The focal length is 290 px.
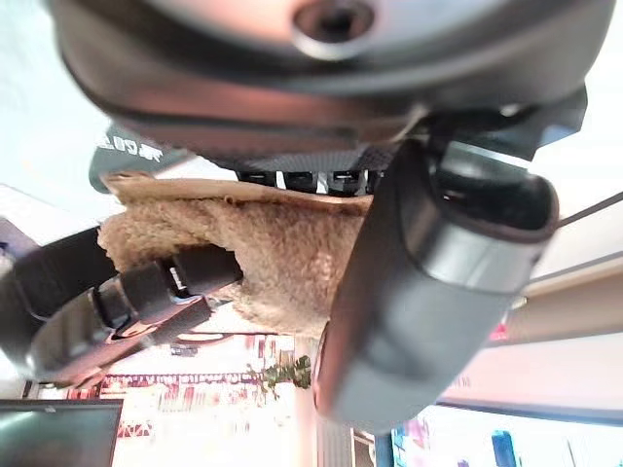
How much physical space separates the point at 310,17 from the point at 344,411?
0.118 metres

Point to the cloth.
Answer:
(281, 264)

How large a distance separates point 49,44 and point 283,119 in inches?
14.98

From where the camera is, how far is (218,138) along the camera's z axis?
0.216 ft

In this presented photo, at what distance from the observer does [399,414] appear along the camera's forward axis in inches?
3.81

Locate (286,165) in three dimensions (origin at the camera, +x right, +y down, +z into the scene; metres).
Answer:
(-0.012, -0.025, 0.091)

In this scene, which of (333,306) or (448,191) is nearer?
(448,191)

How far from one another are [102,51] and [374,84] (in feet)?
0.145

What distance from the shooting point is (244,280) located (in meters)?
0.133

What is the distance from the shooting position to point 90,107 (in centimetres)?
36.1

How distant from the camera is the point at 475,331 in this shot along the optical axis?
0.227 feet

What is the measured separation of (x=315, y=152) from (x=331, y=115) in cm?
1.6

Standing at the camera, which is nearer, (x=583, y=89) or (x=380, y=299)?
(x=583, y=89)

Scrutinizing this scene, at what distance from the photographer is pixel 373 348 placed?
86mm

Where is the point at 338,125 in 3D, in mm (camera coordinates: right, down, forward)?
(3, -26, 63)

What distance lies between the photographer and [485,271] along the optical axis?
0.189 feet

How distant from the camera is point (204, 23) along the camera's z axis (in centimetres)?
4.4

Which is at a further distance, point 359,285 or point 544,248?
point 359,285
